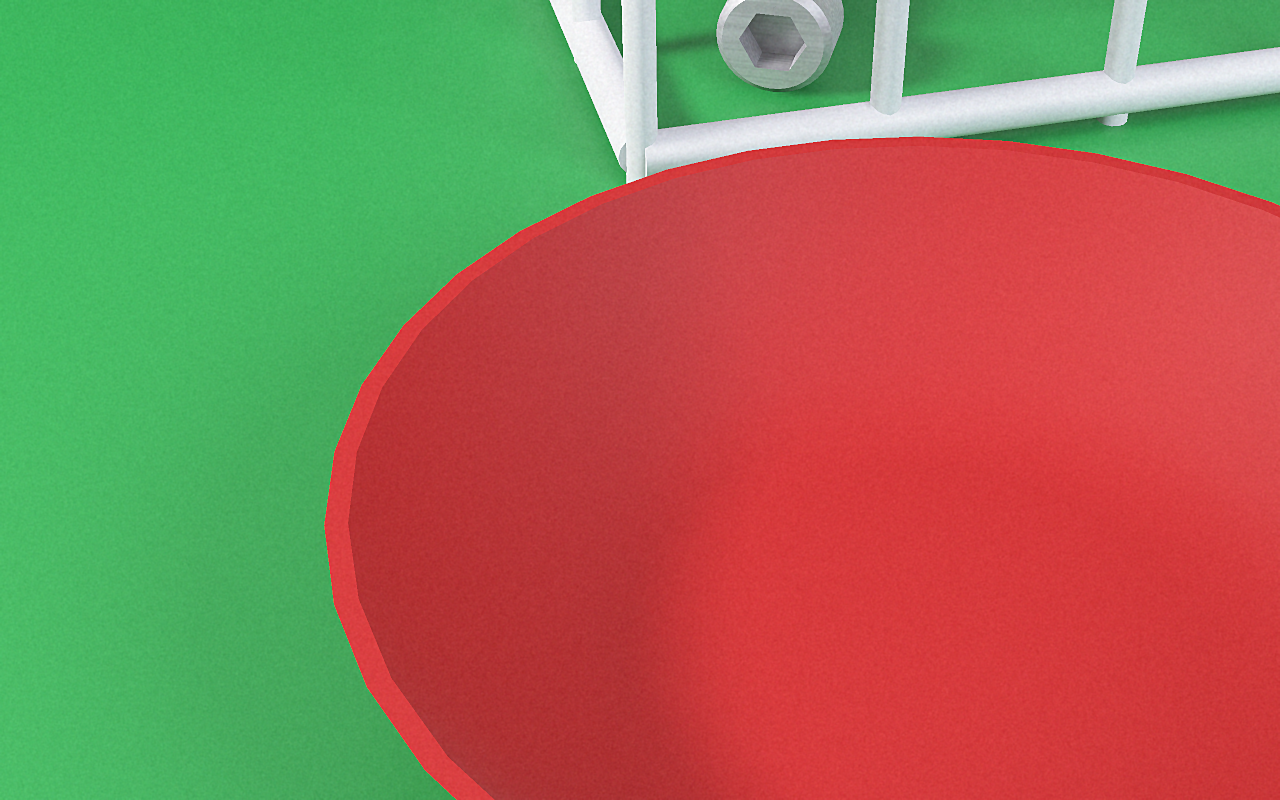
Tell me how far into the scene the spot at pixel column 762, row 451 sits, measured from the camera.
28.9 cm
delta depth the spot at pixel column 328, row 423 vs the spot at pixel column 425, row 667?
8.0 cm
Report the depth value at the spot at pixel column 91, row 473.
29.5 cm
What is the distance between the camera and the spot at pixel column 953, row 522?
27.6 cm
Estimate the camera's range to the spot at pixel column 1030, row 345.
29.6 cm
